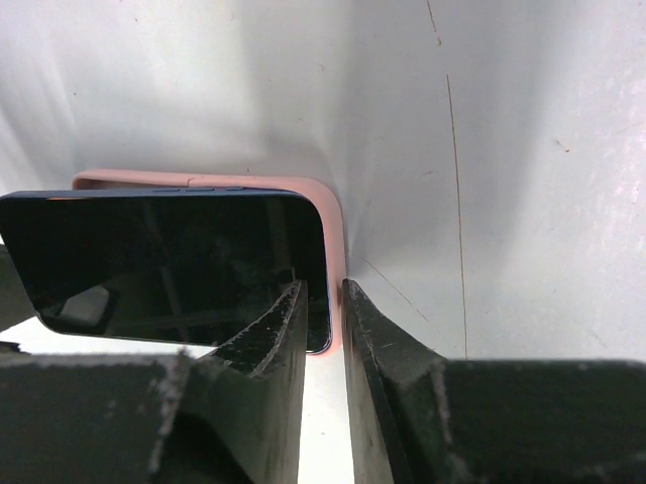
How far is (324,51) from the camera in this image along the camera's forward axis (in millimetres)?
126

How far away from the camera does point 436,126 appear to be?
120mm

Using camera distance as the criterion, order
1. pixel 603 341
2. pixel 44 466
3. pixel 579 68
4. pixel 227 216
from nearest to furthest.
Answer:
pixel 44 466
pixel 579 68
pixel 603 341
pixel 227 216

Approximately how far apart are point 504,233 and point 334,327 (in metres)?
0.071

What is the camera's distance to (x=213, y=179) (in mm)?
155

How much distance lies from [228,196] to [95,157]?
98mm

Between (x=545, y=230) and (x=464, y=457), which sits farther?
(x=545, y=230)

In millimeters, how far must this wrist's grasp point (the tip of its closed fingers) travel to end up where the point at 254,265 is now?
28

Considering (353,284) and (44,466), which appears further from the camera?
(353,284)

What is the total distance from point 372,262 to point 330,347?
0.040 m

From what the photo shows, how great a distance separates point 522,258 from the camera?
125 mm

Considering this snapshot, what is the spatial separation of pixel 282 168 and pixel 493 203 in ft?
0.250

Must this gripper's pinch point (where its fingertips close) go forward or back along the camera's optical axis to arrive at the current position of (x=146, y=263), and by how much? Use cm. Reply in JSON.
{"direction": "forward", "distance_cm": 2.2}

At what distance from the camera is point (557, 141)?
107mm

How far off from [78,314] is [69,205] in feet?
0.190

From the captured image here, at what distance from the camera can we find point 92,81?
180mm

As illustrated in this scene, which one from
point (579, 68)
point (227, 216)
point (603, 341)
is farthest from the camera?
point (227, 216)

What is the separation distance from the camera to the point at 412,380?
0.043 m

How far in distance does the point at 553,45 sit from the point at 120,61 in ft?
0.534

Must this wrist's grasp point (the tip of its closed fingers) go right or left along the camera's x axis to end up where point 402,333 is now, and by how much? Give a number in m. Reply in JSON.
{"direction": "right", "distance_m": 0.019}

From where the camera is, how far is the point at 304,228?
0.139 m

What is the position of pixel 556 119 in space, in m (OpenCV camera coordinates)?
(0.062, -0.034, 0.106)

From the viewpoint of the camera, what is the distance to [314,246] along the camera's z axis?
0.140 meters

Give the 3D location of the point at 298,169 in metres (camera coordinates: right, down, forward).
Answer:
(-0.010, -0.028, 0.148)

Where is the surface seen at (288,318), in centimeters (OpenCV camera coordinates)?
(-1.0, 1.9, 10.4)

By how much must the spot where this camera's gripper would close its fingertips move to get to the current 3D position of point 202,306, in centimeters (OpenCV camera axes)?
(-5.2, 0.9, 2.1)
